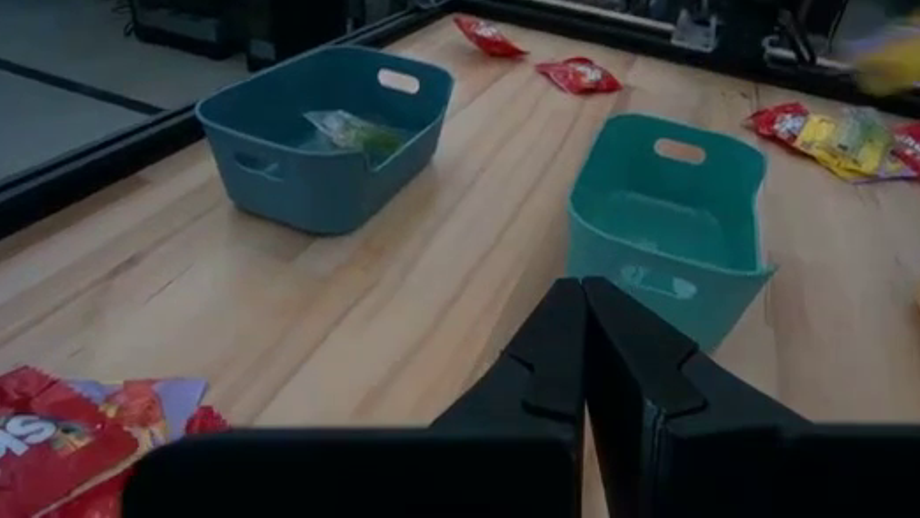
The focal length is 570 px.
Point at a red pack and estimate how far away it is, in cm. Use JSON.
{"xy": [480, 32], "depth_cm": 62.2}
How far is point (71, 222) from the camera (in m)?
0.30
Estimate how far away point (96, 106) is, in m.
2.11
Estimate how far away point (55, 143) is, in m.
1.87
